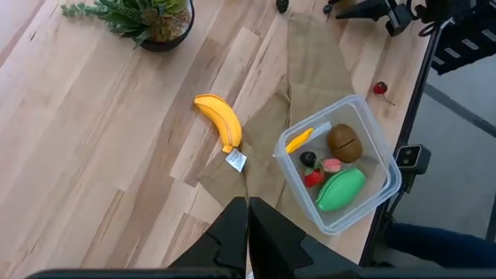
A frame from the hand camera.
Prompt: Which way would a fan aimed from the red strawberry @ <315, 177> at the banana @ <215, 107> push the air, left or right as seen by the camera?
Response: Left

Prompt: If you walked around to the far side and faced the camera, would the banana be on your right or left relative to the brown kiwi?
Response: Right

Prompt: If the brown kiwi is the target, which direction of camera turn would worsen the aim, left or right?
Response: Left

